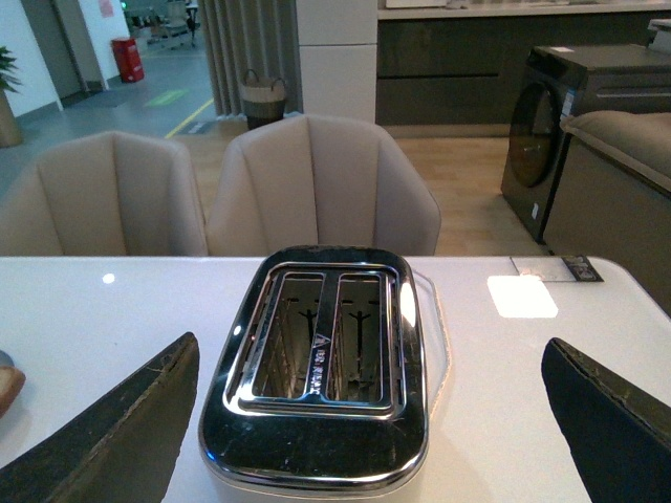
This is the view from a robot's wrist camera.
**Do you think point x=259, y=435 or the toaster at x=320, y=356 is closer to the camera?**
point x=259, y=435

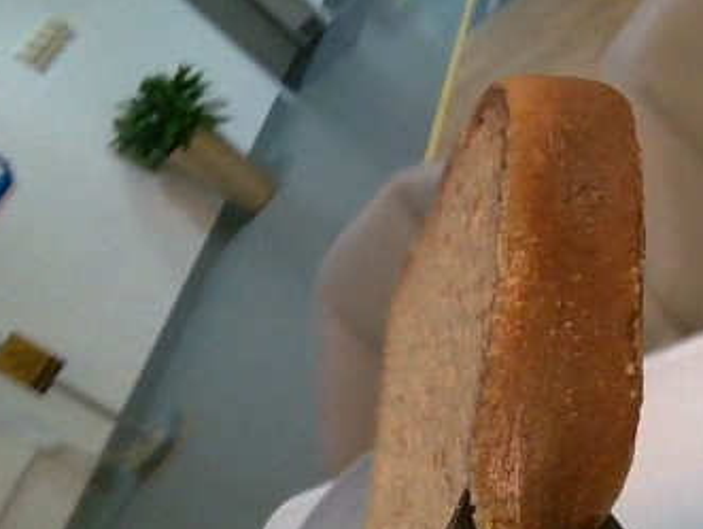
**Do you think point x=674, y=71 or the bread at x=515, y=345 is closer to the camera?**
bread at x=515, y=345

